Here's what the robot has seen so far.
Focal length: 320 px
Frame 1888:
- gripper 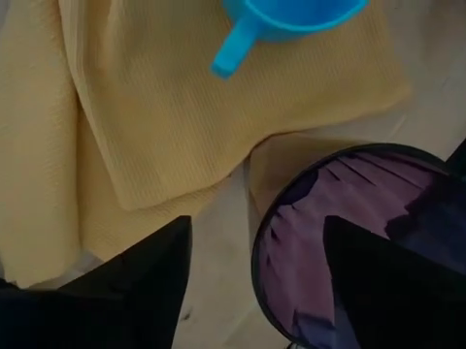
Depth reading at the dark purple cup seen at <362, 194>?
132mm

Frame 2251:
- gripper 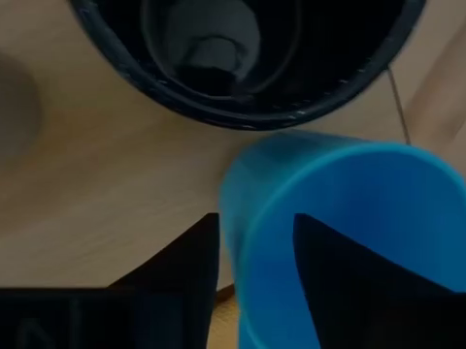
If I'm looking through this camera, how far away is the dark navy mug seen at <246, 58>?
168mm

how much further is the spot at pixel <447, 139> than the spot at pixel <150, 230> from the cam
67mm

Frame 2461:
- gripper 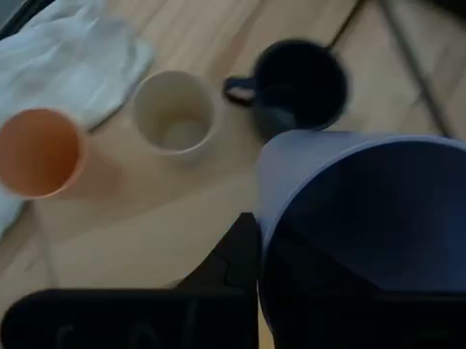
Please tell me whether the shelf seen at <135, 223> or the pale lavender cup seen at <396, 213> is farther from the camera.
The shelf

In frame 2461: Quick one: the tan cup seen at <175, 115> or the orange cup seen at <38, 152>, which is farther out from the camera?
The tan cup

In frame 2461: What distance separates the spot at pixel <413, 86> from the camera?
468mm

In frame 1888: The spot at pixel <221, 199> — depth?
289mm

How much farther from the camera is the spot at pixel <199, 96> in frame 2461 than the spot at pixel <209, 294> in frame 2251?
240mm

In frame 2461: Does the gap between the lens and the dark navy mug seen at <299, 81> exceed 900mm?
No

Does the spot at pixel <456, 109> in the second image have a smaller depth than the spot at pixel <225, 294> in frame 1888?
Yes

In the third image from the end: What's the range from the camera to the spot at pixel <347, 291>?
86mm

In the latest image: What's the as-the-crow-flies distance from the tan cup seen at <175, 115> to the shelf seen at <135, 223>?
137mm

